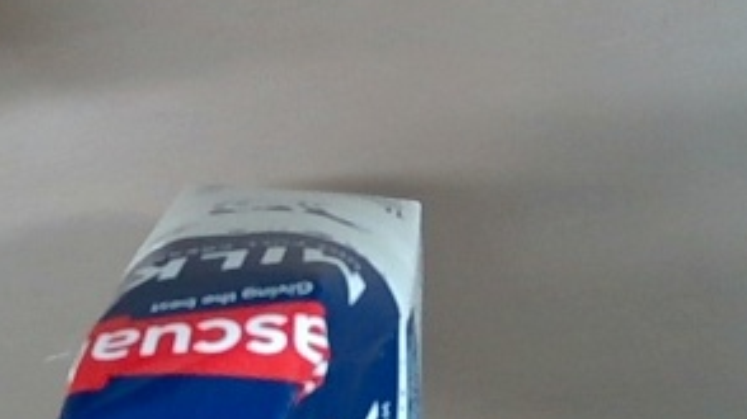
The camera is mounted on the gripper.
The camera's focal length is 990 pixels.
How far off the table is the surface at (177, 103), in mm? 0 mm.
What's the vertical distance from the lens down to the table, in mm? 404 mm.
